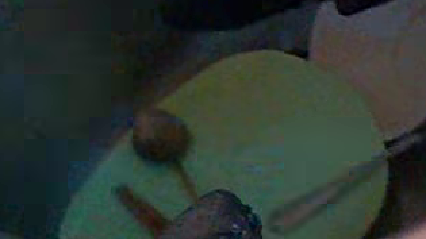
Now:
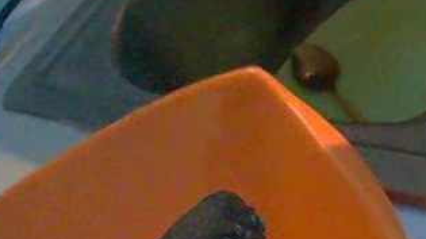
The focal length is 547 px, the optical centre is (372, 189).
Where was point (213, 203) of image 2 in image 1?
on the gripper
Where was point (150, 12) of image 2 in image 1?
out of view
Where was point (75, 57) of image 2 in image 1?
out of view
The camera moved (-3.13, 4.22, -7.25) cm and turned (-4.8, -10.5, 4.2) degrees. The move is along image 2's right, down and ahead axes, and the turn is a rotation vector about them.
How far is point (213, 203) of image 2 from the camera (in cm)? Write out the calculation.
Same point in image 1: it moves with the camera, so can't triangulate
Estimated depth ≈ 9.7 cm
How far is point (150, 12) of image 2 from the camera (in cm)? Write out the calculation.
Same point in image 1: out of view, so can't triangulate
Estimated depth ≈ 39.0 cm
